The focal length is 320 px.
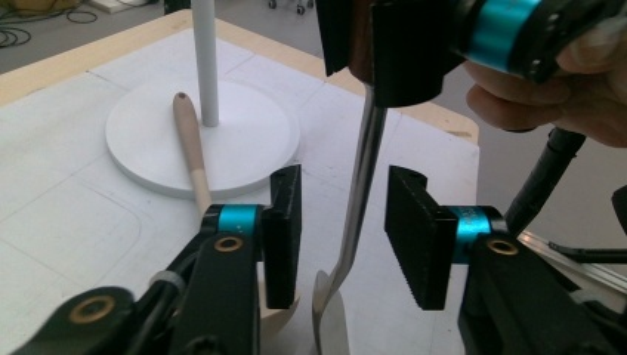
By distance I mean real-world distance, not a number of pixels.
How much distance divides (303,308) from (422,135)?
0.988ft

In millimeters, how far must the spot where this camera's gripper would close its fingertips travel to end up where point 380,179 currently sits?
266

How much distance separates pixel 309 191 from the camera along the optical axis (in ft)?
1.108

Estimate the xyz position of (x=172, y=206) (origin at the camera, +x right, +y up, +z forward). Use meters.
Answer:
(-0.130, -0.027, 0.294)

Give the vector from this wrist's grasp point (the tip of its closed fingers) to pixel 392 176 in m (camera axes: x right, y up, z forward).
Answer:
(0.018, 0.008, 0.001)

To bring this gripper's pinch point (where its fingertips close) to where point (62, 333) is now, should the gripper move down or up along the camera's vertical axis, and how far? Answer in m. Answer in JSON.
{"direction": "down", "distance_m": 0.016}

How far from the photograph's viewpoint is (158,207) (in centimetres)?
28.9

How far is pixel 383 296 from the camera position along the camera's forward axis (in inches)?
10.75

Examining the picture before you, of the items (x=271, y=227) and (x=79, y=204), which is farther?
(x=79, y=204)

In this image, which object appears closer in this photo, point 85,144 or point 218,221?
point 218,221

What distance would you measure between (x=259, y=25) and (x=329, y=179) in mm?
1931

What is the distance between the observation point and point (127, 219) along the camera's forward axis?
0.276m

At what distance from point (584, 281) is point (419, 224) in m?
1.424

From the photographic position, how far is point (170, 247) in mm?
266

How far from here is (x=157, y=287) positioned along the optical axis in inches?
2.53

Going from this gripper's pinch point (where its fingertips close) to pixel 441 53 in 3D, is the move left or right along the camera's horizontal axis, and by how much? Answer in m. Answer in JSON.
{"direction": "right", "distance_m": 0.017}

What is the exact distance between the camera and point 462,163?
42.3 cm

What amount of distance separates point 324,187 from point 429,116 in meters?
0.257

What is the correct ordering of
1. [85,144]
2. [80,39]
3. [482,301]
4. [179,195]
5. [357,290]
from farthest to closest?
[80,39] > [85,144] > [179,195] > [357,290] > [482,301]

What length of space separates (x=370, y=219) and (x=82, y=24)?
1.986 meters

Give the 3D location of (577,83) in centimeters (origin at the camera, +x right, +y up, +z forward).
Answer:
(11.7, 4.2, 14.2)

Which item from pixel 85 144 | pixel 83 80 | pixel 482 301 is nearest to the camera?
pixel 482 301

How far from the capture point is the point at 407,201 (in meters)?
0.093

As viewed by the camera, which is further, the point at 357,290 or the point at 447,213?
the point at 357,290

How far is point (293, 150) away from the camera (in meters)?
0.359

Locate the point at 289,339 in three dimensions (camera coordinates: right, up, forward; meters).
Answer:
(-0.018, -0.119, 0.236)

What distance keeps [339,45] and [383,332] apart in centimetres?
23.7
